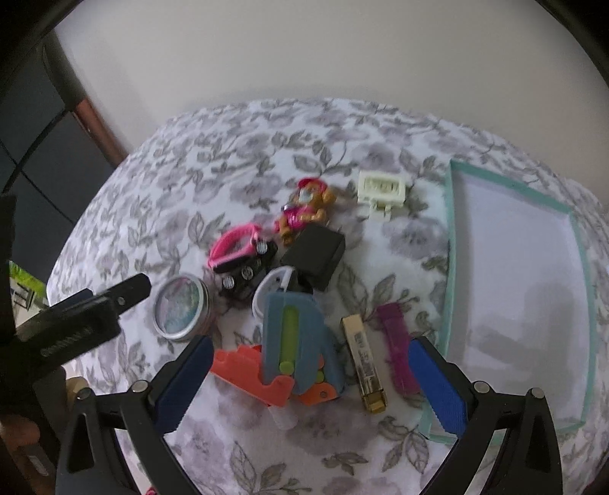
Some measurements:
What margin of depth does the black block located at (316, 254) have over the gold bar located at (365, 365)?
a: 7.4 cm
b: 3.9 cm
b

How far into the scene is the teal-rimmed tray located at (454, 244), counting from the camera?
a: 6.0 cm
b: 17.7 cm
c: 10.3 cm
b

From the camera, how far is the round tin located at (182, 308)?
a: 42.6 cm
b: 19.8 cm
b

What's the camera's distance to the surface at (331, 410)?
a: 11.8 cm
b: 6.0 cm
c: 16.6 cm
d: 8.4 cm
c

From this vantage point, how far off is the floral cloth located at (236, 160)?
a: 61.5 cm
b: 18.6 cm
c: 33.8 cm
c

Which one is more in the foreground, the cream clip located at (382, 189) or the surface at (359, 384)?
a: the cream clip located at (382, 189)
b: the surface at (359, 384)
b

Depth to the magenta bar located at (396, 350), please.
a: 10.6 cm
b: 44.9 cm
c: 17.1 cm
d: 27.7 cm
c

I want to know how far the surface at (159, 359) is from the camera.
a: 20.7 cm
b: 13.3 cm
a

